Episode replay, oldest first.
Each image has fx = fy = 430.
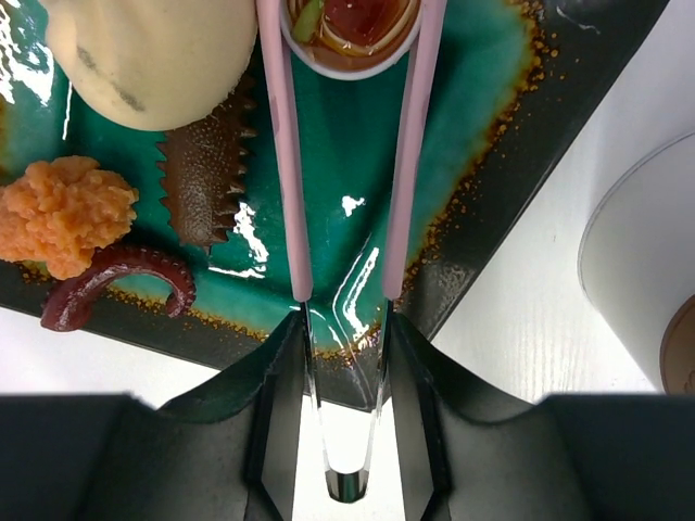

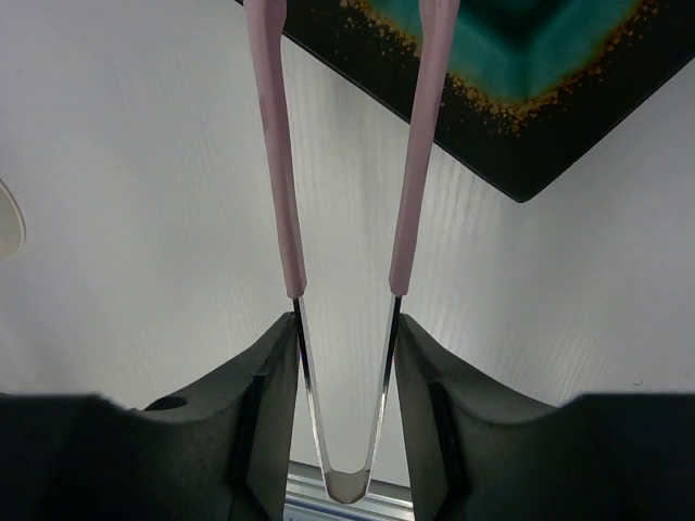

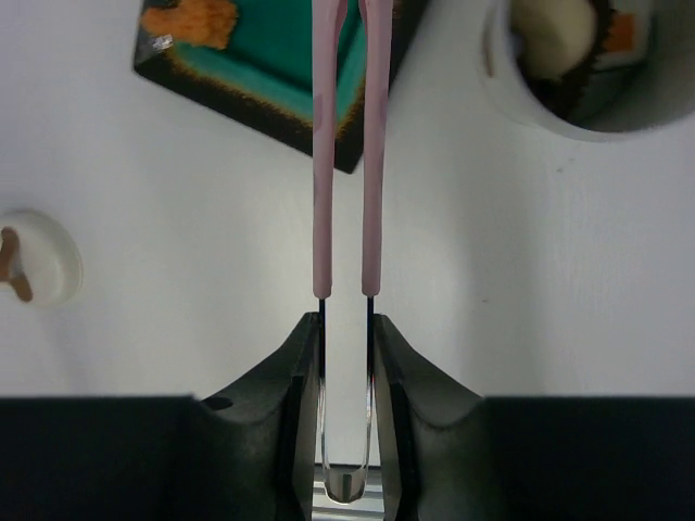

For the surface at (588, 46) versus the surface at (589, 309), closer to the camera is the surface at (588, 46).
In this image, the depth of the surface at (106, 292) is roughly 46.4 cm.
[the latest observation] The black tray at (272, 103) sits 34.1 cm from the camera.
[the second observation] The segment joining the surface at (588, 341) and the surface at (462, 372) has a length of 19.2 cm.
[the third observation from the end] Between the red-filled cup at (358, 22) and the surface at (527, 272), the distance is 13.1 cm.
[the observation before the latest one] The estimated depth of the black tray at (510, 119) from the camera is 17.0 cm.
